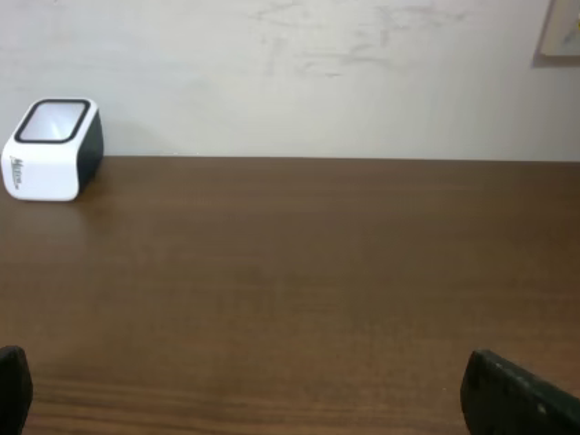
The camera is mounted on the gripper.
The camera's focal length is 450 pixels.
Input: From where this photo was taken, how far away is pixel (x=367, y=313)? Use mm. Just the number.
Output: 363
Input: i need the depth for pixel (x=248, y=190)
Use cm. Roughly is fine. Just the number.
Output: 54
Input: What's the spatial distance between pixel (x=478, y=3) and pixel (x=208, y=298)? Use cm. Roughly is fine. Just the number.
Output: 47
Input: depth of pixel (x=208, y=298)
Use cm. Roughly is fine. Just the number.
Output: 37
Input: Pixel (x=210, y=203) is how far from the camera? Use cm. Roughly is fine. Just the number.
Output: 51
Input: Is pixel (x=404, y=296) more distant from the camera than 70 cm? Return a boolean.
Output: false
